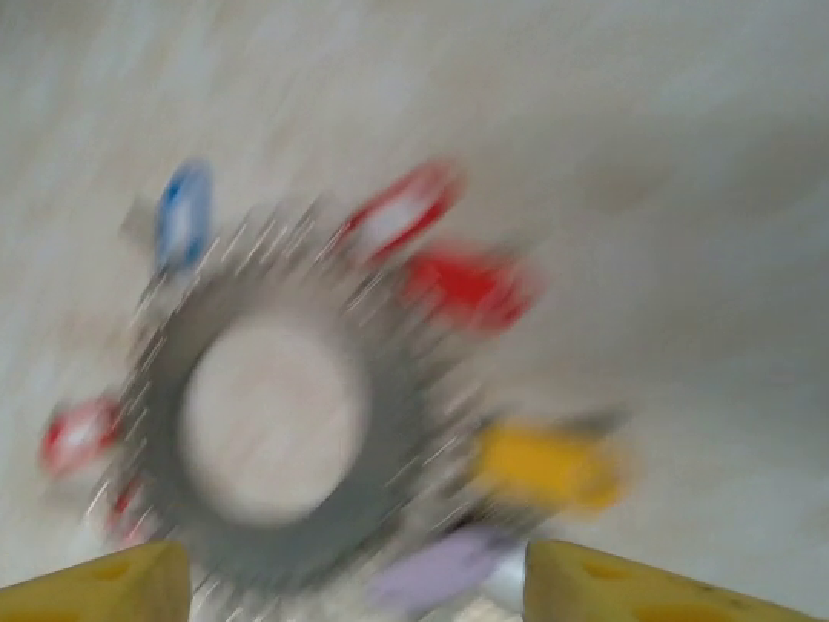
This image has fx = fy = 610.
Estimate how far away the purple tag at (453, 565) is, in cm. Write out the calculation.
Physical size ≈ 5.2 cm
Endpoints: (376, 605), (505, 539)
Size in the image = √((505 - 376)² + (605 - 539)²) = 145 px
Depth = focal length · physical size / size in the image = 610 · 5.2 / 145 = 21.9 cm
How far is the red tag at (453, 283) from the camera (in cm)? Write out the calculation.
Physical size ≈ 4.8 cm
Endpoints: (407, 274), (533, 301)
Size in the image = √((533 - 407)² + (301 - 274)²) = 129 px
Depth = focal length · physical size / size in the image = 610 · 4.8 / 129 = 22.7 cm
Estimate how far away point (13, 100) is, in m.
0.360
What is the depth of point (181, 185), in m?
0.291
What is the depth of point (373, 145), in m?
0.250
